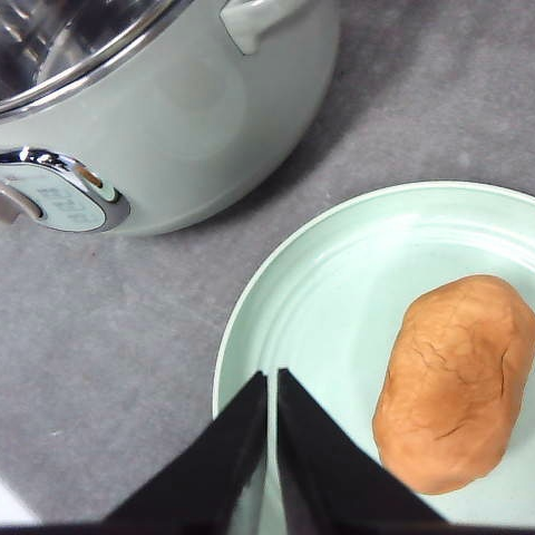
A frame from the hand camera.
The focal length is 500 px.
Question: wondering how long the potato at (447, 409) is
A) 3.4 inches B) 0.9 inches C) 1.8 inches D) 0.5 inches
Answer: A

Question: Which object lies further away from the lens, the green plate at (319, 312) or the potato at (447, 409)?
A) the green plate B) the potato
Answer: A

